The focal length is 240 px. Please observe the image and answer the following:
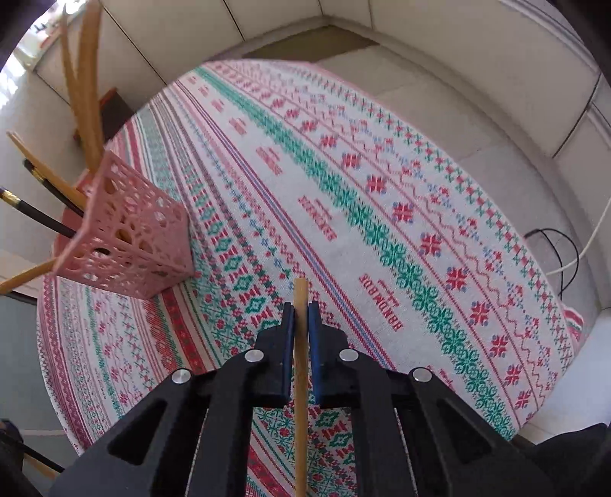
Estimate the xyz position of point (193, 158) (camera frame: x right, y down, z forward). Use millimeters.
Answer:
(-115, -100, 218)

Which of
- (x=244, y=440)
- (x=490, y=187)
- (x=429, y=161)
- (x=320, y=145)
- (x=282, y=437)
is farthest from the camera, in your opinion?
(x=490, y=187)

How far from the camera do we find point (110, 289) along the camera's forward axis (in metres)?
0.140

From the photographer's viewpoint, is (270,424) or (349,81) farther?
(349,81)

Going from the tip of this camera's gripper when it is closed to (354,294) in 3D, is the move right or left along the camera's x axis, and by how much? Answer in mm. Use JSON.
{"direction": "right", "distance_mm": 31}

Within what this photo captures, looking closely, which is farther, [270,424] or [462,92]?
[462,92]

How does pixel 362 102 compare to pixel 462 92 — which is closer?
pixel 362 102

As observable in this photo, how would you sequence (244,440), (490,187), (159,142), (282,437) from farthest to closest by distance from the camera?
(490,187)
(159,142)
(282,437)
(244,440)

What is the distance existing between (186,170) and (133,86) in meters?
0.988

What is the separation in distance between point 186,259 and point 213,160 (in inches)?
4.09

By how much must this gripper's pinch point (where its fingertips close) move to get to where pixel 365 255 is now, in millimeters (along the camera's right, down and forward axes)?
(40, -34, 16)

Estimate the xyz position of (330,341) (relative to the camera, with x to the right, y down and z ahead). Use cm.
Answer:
(1.1, 3.5, 8.7)

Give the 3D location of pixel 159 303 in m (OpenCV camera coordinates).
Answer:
(-0.124, 0.045, 0.175)

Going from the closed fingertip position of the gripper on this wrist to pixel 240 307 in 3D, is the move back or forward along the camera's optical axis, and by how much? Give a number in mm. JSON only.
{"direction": "forward", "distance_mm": 25}

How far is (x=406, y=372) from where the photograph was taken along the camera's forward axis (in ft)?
0.386

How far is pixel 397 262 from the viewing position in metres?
0.139

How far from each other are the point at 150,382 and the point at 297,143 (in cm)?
25.0

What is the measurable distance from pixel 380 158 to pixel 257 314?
0.476 feet

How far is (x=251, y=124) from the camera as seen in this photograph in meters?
0.211

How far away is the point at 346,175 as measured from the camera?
16.6 centimetres

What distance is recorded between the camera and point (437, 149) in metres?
0.155

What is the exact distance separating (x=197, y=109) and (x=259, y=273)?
25.6 cm

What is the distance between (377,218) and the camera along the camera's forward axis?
0.496ft

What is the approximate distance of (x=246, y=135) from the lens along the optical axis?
207mm

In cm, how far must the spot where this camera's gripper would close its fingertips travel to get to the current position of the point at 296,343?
1.9

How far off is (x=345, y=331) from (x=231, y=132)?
8.49 inches

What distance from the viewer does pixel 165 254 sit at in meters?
0.145
